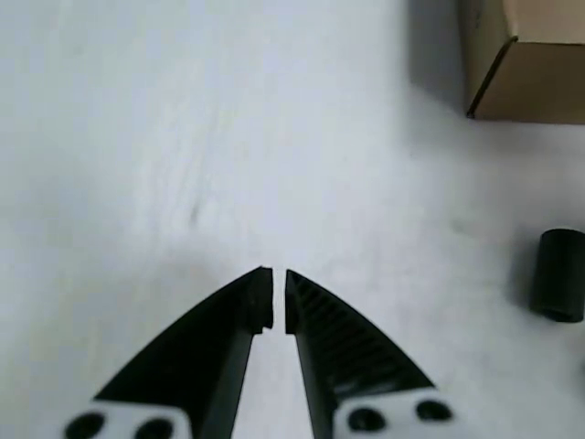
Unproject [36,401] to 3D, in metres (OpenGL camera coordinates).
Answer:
(-0.103, -0.073, -0.165)

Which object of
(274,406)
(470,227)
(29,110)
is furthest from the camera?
(29,110)

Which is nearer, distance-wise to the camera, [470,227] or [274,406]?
[274,406]

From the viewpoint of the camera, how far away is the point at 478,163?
0.197 m

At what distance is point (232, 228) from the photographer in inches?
7.54

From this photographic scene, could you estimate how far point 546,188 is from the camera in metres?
0.189

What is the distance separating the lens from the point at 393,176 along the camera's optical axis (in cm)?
19.8

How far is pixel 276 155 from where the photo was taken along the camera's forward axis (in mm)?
207

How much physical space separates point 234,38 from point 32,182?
13.6cm

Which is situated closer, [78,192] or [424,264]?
[424,264]

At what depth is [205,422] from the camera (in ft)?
0.248

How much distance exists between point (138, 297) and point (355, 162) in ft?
0.387

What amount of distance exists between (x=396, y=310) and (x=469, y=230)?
0.050 m

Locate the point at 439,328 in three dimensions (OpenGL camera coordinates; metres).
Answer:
(0.059, -0.044, -0.166)

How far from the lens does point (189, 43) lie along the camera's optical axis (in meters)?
0.246

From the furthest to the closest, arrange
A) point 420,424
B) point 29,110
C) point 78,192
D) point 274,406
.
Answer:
point 29,110
point 78,192
point 274,406
point 420,424

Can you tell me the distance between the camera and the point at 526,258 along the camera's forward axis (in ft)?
0.578

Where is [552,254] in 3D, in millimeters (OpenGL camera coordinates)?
(101, -14, -161)

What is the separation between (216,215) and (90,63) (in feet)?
0.431

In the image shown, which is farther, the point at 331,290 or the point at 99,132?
the point at 99,132

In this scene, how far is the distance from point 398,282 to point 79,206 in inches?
6.10

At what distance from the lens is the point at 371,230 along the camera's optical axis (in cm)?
18.7

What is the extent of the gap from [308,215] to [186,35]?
0.142 metres
